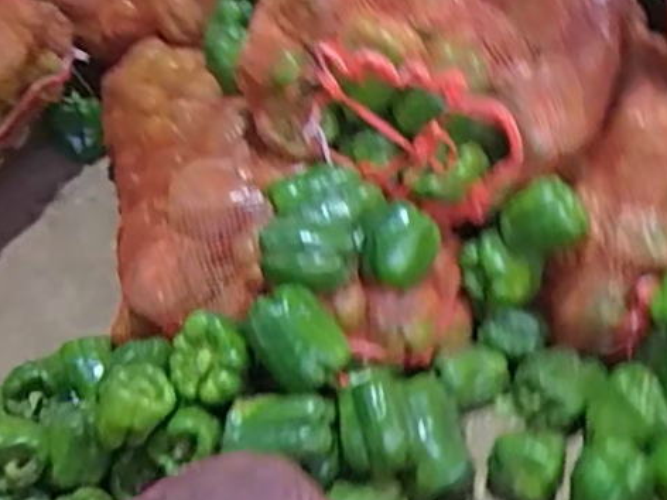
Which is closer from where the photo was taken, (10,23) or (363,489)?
(363,489)

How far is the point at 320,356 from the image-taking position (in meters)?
0.85

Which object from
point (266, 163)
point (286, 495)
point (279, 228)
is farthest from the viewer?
point (266, 163)

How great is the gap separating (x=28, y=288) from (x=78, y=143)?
0.39 m

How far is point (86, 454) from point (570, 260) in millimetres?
555

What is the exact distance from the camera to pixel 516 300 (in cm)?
100.1

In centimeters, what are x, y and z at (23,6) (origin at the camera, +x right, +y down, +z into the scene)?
(-48.6, -38.2, 135.2)

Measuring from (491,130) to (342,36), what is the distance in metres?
0.19

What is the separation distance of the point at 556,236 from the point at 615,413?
7.84 inches

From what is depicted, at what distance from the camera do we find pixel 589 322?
0.96m

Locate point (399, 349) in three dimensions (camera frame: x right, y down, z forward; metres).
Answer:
(0.074, 0.112, 0.967)

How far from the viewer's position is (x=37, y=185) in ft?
5.04

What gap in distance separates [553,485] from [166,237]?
0.51m

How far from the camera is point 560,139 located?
0.95 meters

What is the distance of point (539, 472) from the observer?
87.7 centimetres

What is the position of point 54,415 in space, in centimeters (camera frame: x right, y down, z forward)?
(-29.0, 17.3, 89.6)

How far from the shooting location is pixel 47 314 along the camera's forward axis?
123.8cm

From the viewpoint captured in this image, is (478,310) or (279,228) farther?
(478,310)

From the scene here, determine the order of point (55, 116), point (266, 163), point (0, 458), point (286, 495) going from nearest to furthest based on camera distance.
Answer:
point (286, 495) → point (0, 458) → point (266, 163) → point (55, 116)

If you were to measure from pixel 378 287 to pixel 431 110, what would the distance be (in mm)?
199

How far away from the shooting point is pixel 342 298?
0.92m

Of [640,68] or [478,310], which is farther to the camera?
[640,68]

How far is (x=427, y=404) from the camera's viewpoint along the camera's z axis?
2.943ft
